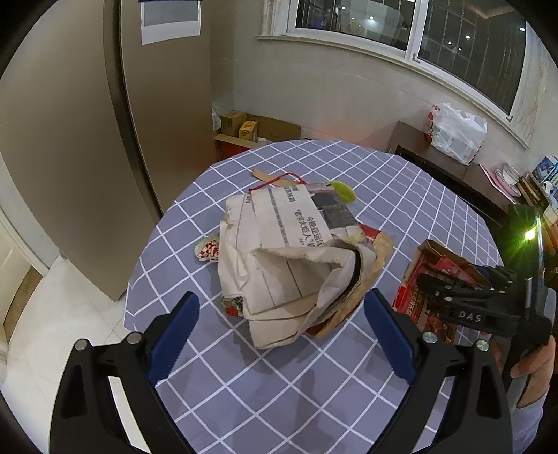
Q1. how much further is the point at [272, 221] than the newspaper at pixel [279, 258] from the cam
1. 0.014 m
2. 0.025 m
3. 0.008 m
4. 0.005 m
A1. 2

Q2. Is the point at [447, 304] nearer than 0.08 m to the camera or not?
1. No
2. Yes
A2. 1

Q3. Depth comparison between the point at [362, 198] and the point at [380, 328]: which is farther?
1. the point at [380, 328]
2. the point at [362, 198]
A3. 2

